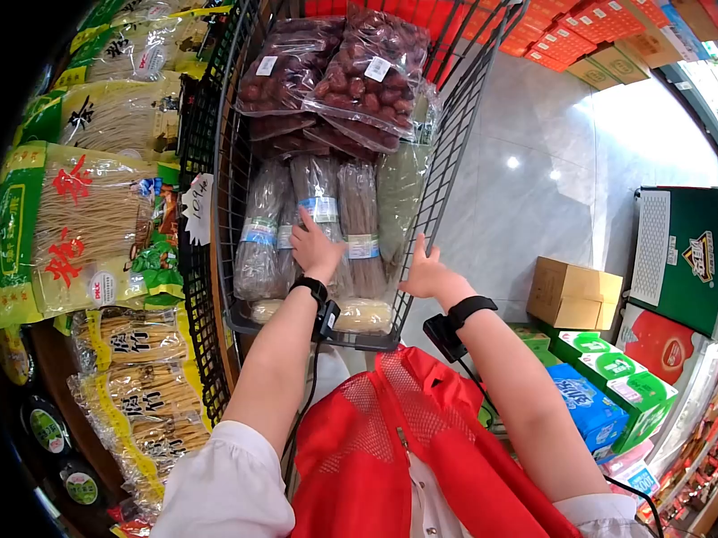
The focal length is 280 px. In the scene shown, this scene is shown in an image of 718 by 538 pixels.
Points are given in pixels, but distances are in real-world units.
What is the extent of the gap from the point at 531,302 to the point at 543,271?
6.93 inches

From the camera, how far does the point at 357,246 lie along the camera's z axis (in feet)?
1.915

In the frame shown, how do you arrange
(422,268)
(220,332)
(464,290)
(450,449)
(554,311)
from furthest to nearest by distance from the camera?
1. (554,311)
2. (220,332)
3. (422,268)
4. (464,290)
5. (450,449)

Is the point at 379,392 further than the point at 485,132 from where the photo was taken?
No

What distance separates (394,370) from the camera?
1.650ft

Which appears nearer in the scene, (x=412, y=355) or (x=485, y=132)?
(x=412, y=355)

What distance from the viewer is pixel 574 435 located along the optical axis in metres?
0.167

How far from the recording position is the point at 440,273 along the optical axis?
0.376 meters

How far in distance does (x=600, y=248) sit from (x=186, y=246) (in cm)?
195.6

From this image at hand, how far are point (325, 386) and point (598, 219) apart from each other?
171.0 cm

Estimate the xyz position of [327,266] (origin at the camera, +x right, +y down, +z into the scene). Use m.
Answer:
(-0.054, -0.004, 0.472)

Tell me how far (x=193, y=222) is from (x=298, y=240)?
0.210m

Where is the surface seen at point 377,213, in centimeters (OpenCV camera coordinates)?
(3.7, -11.8, 58.3)

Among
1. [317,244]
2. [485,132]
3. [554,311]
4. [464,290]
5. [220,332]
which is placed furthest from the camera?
[485,132]

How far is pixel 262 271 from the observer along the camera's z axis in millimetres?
510

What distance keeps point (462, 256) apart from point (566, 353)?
678mm

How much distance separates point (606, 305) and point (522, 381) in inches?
54.36

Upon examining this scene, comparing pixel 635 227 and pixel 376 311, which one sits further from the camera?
pixel 635 227

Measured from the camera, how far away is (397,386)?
441 mm

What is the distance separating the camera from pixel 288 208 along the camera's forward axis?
0.594 metres

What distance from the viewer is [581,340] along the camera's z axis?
100.8 cm

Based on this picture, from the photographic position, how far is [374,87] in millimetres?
362

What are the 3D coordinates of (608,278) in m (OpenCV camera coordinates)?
(1.265, 0.024, 0.986)
